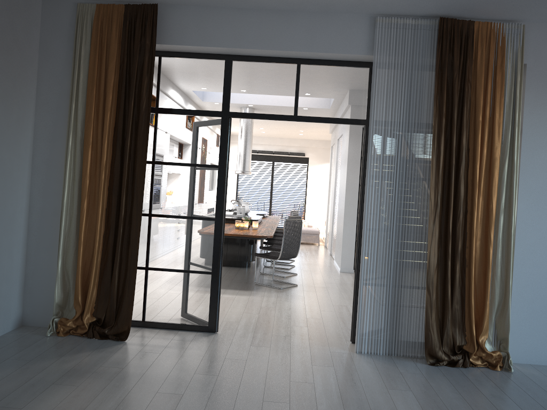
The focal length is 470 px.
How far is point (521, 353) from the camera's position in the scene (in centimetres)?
427

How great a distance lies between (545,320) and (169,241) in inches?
140

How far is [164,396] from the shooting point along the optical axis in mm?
3144

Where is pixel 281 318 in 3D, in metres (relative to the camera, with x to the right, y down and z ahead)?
(0.09, 1.40, 5.25)

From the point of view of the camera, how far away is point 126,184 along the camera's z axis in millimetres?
4259

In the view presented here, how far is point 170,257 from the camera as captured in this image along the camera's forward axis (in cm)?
462

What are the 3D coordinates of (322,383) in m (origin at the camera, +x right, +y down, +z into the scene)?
(0.37, 1.43, 3.54)

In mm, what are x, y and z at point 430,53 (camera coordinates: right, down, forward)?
(1413, -1253, 4269)

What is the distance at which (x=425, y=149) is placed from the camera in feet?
14.0

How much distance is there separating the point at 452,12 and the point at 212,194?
272 centimetres

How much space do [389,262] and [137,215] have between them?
229 cm

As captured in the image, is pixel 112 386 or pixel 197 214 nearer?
pixel 112 386

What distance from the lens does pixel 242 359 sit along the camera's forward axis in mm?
3923

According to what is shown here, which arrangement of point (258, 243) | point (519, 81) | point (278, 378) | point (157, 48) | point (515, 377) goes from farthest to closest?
1. point (258, 243)
2. point (157, 48)
3. point (519, 81)
4. point (515, 377)
5. point (278, 378)

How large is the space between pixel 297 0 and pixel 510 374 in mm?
3662

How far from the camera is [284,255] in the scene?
22.8ft

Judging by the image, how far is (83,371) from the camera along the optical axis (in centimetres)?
348

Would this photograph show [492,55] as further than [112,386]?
Yes

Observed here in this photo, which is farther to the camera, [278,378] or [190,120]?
[190,120]

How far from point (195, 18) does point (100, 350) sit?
304 cm

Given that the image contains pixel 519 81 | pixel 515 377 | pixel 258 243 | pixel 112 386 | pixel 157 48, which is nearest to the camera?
pixel 112 386

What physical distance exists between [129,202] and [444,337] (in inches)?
119

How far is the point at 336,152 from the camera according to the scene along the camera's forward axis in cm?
1114
